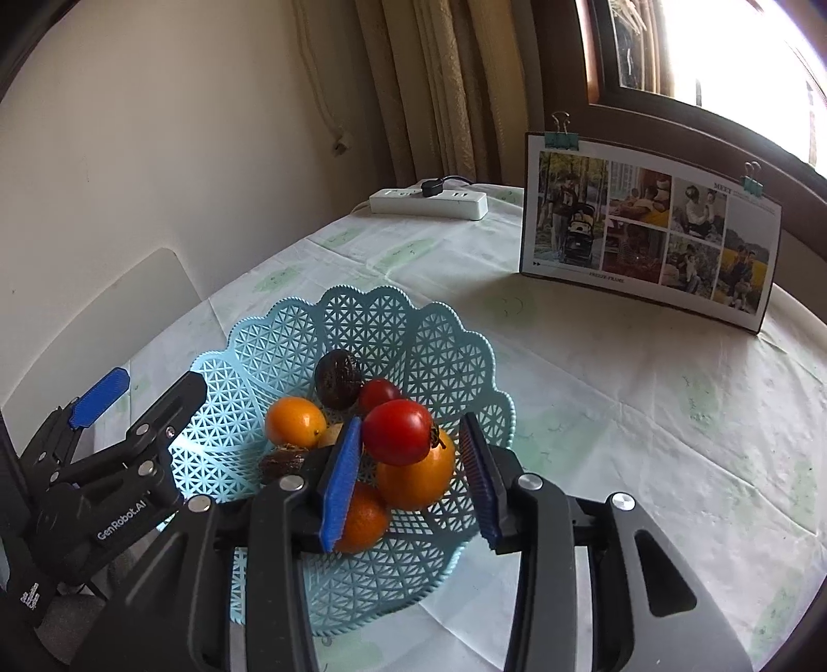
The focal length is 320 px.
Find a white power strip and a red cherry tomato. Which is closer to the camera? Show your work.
White power strip: at (458, 203), depth ≈ 41.6 cm
Red cherry tomato: at (397, 432), depth ≈ 10.7 cm
Compare the depths: 10.7 < 41.6
Answer: red cherry tomato
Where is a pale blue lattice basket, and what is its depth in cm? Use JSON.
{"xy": [438, 362], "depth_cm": 19.7}
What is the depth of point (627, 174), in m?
0.209
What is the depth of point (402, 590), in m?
0.093
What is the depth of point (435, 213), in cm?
43.7
